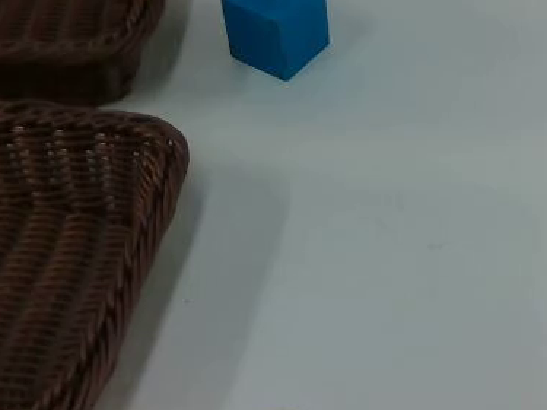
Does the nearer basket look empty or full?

The visible part of the nearer basket looks empty.

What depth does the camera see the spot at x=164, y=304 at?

Approximately 18.9 in.

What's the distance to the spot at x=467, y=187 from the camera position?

The camera is 20.1 in from the spot at x=467, y=187.

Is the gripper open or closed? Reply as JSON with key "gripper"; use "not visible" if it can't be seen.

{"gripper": "not visible"}

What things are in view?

Two brown woven baskets, a blue block, a white surface

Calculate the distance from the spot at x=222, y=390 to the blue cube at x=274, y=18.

Around 9.4 in.

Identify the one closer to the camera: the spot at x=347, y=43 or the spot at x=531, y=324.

It's the spot at x=531, y=324.

